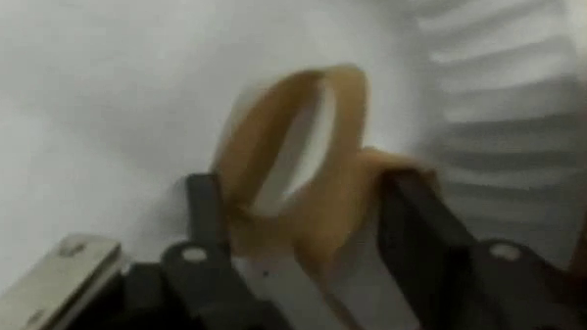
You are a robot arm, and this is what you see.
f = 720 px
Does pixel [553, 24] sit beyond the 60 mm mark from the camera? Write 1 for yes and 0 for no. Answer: 1
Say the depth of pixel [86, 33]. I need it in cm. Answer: 14.5 cm
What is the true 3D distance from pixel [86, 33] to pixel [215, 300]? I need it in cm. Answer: 6.8 cm
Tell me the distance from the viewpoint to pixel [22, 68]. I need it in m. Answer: 0.146 m
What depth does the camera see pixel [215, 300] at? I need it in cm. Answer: 10.8 cm
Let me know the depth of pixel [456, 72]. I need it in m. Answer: 0.157 m
